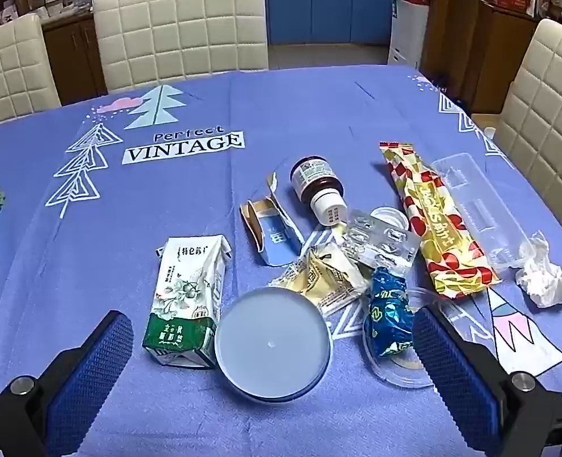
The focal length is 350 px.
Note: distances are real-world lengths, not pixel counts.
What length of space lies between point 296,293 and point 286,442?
0.11m

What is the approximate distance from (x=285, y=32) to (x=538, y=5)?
7.109 feet

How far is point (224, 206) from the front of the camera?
376 millimetres

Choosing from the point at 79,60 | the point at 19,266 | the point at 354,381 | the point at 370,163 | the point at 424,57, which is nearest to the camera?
the point at 354,381

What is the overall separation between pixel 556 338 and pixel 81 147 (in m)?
0.66

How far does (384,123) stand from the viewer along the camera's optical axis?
48.6 cm

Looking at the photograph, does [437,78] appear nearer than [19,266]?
No

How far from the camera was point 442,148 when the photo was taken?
0.45 meters

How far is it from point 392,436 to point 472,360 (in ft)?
0.60

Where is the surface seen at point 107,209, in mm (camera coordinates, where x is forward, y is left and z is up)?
(375, 203, 20)

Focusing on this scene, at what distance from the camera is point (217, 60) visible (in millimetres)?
730

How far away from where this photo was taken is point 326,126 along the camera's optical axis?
48.0 cm

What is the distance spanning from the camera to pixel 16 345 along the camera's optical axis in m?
0.25

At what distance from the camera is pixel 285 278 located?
301 mm

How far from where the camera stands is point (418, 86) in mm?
582

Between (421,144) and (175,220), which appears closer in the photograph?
(175,220)

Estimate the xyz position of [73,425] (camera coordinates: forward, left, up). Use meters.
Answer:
(0.066, 0.051, -0.050)
